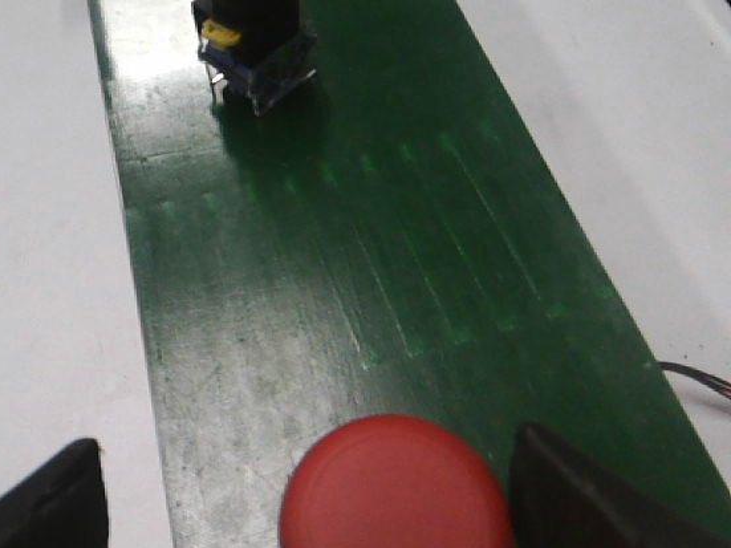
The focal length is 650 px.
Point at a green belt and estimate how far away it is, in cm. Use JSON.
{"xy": [320, 266], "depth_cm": 21.4}
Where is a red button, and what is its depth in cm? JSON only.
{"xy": [397, 524], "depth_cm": 10.8}
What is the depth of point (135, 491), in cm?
25.6
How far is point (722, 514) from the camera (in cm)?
17.1
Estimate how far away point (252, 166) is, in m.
0.23
